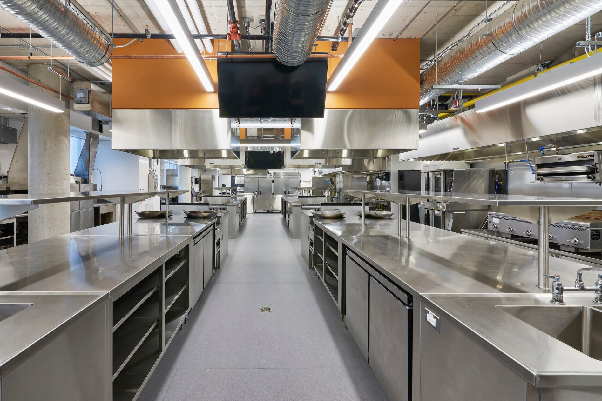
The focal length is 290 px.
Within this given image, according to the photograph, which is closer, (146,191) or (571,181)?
(146,191)

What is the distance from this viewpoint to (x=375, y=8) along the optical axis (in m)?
1.78

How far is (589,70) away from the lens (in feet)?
8.05

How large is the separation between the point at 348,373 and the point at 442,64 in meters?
3.49

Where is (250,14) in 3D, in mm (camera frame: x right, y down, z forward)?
(-611, -2183, 3197)

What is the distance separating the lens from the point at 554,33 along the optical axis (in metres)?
2.41

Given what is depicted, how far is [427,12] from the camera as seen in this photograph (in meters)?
3.38

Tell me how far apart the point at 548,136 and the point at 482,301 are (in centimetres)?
317

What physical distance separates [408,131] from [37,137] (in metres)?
5.46

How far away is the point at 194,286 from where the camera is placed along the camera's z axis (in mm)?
2828

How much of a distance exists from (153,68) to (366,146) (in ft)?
9.80

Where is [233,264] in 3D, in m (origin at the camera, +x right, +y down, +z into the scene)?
(-1.16, 1.05, 4.70)

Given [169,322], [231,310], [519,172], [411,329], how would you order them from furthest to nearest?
[519,172] > [231,310] > [169,322] > [411,329]

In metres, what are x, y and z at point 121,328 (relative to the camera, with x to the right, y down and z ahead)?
(-1.25, 0.88, 1.88)

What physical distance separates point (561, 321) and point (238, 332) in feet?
7.13

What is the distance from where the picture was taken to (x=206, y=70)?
283 cm

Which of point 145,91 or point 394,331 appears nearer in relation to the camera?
point 394,331

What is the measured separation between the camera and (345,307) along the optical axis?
2754 mm

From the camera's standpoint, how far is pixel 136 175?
8.33 metres

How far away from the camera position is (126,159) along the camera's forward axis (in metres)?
8.18

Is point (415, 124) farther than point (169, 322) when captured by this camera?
Yes

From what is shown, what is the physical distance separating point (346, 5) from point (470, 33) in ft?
5.93

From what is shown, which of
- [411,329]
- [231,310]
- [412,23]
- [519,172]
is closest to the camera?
[411,329]
